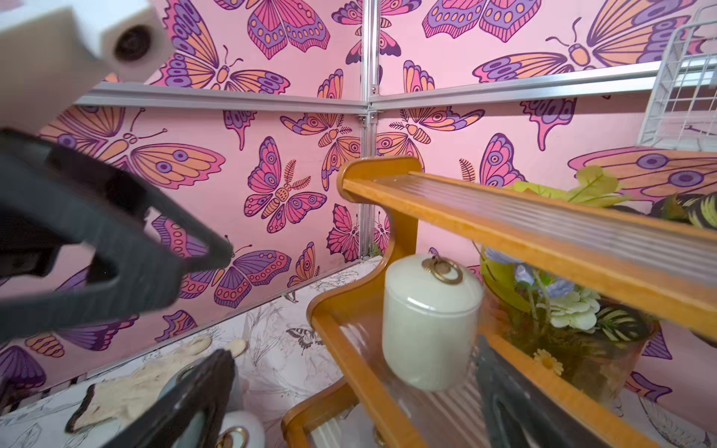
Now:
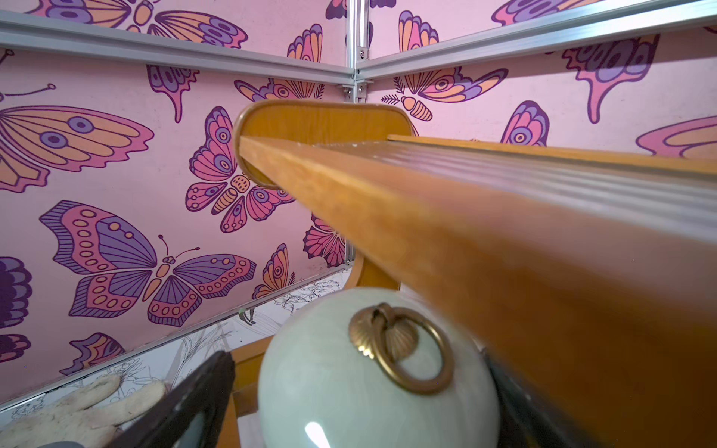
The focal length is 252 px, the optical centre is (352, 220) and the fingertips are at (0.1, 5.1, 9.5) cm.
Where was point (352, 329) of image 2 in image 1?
[423, 264]
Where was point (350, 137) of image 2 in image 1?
[389, 174]
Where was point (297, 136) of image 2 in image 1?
[366, 176]
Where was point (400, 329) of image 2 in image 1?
[442, 264]
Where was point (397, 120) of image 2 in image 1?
[414, 163]
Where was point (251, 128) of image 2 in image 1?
[347, 175]
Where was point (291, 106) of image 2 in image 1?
[366, 163]
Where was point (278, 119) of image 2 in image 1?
[359, 169]
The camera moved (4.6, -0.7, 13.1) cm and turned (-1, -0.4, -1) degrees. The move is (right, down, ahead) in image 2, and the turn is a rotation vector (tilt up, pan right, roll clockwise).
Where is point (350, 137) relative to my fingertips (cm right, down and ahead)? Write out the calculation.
Match in image 1: (389, 174)
Lens distortion: small
With the camera's turn undone = (389, 174) rotated by (1, 0.4, 1) degrees = (392, 170)
Shift in x = 392 − 350 = 42 px
Pixels from centre = 392 − 352 = 40 px
Depth = (focal length × move right − pixels from centre × move ahead) ÷ shift = (252 × 4.6 − 40 × 13.1) ÷ 42 = (1159.2 − 524) ÷ 42 = 635.2 ÷ 42 = 15.1 cm
Right of the camera ≈ -0.1 cm
Down from the camera ≈ -4.6 cm
From the fingertips = (right, down, depth) − fingertips = (-0.1, -4.6, 15.1) − (0.1, 5.1, 9.5) = (-0.2, -9.7, 5.6) cm
Between the fingers? no
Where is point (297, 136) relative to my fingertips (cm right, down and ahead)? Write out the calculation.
Match in image 1: (366, 176)
Lens distortion: small
With the camera's turn undone = (366, 176) rotated by (1, 0.4, 1) degrees = (369, 172)
Shift in x = 369 − 297 = 72 px
Pixels from centre = 369 − 352 = 17 px
Depth = (focal length × move right − pixels from centre × move ahead) ÷ shift = (252 × 4.6 − 17 × 13.1) ÷ 72 = (1159.2 − 222.7) ÷ 72 = 936.5 ÷ 72 = 13.0 cm
Right of the camera ≈ -2.8 cm
Down from the camera ≈ -4.0 cm
From the fingertips = (right, down, depth) − fingertips = (-2.8, -4.0, 13.0) − (0.1, 5.1, 9.5) = (-2.9, -9.1, 3.5) cm
Between the fingers? no
